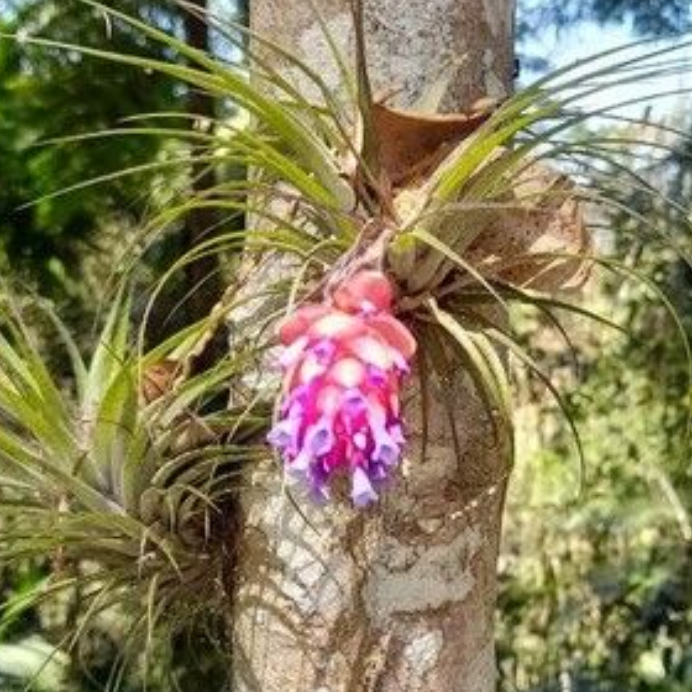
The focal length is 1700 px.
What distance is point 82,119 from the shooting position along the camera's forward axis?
254 centimetres

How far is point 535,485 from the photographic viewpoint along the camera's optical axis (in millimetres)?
3957

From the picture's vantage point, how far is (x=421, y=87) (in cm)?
73

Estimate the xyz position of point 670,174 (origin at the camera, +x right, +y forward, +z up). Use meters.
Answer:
(0.72, 3.74, 0.38)

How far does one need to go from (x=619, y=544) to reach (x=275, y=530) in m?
3.19

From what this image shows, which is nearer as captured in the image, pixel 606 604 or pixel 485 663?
pixel 485 663

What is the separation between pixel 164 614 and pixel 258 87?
0.29 m

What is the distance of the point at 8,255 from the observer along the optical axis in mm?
2698

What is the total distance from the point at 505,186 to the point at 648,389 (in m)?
3.10

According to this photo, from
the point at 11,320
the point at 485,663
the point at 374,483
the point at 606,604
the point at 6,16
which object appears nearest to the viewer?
the point at 374,483

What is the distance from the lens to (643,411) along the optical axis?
12.3 ft

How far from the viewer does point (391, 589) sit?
0.71 m

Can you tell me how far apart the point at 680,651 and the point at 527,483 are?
54 cm

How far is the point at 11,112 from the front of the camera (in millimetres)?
2628

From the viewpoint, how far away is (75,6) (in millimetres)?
2344

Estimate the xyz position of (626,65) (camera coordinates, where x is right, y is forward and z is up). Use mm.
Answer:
(119, 713, 119)

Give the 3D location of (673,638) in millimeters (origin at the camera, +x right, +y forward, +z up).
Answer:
(712, 3672, -637)

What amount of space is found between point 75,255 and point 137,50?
37 centimetres

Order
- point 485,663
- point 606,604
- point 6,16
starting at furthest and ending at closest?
point 606,604, point 6,16, point 485,663

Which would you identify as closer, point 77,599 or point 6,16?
point 77,599

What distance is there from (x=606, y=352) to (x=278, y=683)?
315 cm

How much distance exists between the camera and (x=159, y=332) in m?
1.56
